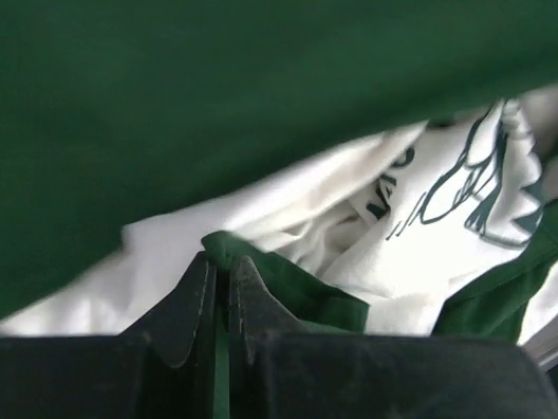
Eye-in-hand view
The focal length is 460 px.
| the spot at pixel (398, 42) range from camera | 190 millimetres |
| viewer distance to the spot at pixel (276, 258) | 208 millimetres |
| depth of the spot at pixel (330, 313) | 230 millimetres |
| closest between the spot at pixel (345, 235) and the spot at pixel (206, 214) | the spot at pixel (206, 214) |
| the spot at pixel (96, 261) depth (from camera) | 207 millimetres |
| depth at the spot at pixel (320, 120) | 202 millimetres |
